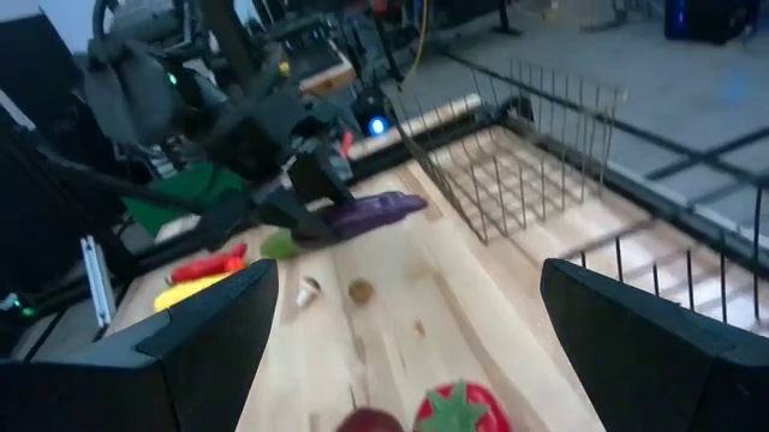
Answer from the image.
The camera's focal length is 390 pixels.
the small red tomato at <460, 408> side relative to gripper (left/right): right
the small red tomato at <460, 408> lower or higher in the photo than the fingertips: lower
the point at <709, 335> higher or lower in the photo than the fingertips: lower
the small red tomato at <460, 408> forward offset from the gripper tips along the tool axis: 96mm
